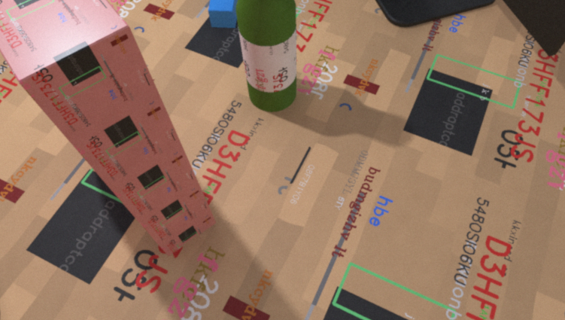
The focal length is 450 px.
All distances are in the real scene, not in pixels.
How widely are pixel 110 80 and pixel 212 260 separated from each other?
10.24 inches

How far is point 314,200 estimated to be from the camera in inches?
19.32

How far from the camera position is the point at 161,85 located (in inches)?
22.57

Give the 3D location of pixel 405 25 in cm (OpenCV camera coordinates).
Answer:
(16.8, -18.3, 60.5)

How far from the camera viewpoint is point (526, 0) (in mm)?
466

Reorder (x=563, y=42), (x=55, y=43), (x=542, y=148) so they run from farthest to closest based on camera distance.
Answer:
(x=542, y=148) → (x=563, y=42) → (x=55, y=43)

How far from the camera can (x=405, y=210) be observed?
0.48 meters

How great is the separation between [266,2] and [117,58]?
20.4 cm

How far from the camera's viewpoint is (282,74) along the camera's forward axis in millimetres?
492

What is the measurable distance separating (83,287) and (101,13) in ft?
1.04

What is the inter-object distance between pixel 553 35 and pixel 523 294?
26.0 centimetres

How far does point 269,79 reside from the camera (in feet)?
1.62

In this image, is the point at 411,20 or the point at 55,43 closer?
the point at 55,43

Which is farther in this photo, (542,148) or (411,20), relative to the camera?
(411,20)

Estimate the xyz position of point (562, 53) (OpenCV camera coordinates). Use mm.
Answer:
(369, -141, 580)

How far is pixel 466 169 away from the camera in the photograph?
1.651 ft

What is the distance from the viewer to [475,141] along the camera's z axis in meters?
0.52
